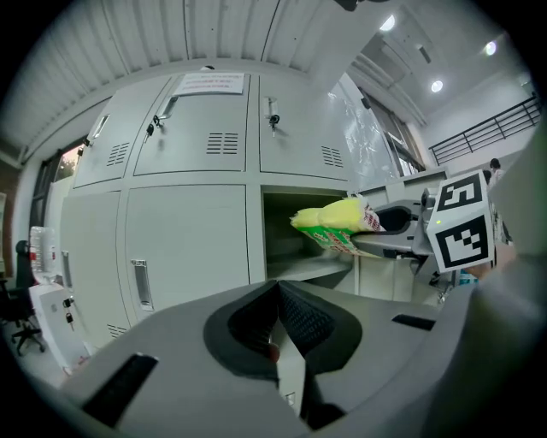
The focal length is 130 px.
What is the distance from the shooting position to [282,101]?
314 millimetres

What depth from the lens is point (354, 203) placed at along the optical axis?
0.17 metres

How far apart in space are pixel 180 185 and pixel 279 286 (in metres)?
0.25

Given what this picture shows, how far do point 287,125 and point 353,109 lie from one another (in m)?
0.58

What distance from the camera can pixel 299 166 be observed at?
289 millimetres

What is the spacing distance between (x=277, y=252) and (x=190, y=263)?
1.590ft

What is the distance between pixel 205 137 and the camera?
0.786ft

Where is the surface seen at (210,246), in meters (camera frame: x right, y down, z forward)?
(-0.116, 0.051, 0.216)

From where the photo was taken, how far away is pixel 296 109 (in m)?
0.32

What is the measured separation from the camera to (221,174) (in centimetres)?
23.9

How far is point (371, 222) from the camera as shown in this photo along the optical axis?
155 millimetres

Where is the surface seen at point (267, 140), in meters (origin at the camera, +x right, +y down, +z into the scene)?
(-0.018, -0.183, 0.277)

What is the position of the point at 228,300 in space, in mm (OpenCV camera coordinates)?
(-29, 52, 71)

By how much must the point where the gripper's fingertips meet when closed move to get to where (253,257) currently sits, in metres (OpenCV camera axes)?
(-0.048, 0.020, 0.124)

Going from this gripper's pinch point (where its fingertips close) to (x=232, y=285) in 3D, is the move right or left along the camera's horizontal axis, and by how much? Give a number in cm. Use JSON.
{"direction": "left", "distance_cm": 8.7}

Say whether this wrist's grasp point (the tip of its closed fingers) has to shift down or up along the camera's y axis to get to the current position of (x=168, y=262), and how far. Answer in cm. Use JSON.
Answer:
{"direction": "down", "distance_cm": 2.7}

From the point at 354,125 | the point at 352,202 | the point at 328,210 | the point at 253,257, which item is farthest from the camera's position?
the point at 354,125

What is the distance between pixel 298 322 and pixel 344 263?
0.32m

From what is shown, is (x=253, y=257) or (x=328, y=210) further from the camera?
(x=253, y=257)

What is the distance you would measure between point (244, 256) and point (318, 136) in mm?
368

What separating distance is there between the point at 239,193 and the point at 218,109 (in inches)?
9.53

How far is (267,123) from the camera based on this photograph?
285mm

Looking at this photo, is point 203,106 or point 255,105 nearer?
point 203,106

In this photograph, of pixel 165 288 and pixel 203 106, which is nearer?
pixel 165 288

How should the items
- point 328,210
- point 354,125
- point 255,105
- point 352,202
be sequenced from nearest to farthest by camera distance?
point 352,202
point 328,210
point 255,105
point 354,125

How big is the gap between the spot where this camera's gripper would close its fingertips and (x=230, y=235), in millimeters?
150

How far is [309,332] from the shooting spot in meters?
0.07
